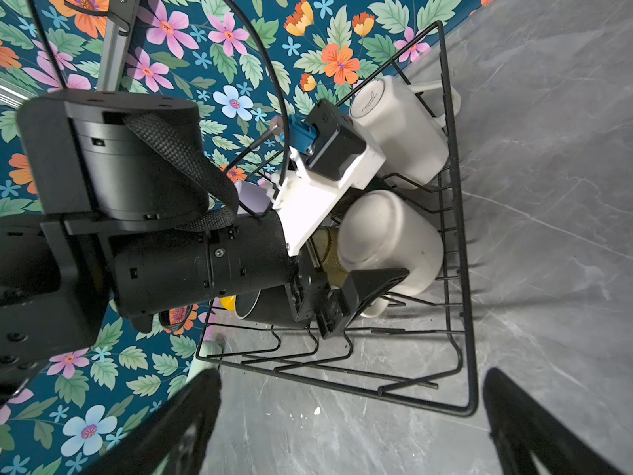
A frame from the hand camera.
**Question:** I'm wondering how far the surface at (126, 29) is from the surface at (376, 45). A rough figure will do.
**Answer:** 43 cm

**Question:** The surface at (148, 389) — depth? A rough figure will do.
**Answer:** 74 cm

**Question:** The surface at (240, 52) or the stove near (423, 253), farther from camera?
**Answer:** I don't see the stove anywhere in the frame.

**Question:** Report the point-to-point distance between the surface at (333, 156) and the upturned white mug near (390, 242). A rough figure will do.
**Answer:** 10 cm

